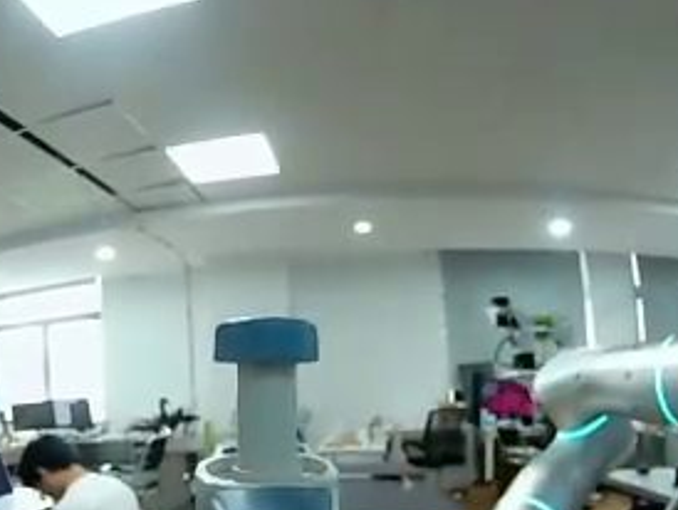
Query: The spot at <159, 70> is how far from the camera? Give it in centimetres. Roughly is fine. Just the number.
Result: 221
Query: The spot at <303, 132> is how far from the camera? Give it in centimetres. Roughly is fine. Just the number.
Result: 302
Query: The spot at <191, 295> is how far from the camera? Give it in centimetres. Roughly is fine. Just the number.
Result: 531
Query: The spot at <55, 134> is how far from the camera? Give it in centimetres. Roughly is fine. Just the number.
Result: 253
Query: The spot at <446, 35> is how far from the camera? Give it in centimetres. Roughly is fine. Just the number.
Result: 214
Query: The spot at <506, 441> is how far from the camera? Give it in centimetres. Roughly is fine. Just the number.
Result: 430
